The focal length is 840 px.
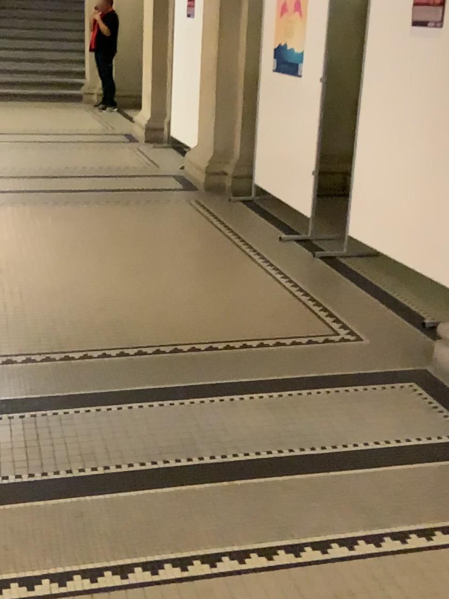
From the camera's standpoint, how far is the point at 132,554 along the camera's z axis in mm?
2307

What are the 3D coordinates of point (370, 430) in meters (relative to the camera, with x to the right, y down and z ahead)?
(0.53, 0.47, 3.10)

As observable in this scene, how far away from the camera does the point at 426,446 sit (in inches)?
118

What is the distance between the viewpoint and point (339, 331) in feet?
13.0

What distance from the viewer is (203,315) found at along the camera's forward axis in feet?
13.4

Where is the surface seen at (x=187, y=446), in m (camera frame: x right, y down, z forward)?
(-0.13, 0.50, 2.92)

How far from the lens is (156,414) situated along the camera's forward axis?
314 cm

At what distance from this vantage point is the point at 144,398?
3264mm

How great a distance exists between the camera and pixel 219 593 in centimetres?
219

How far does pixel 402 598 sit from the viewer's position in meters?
2.23

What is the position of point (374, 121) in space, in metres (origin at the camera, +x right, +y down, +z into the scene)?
(0.87, -1.03, 4.86)

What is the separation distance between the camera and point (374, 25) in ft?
15.6
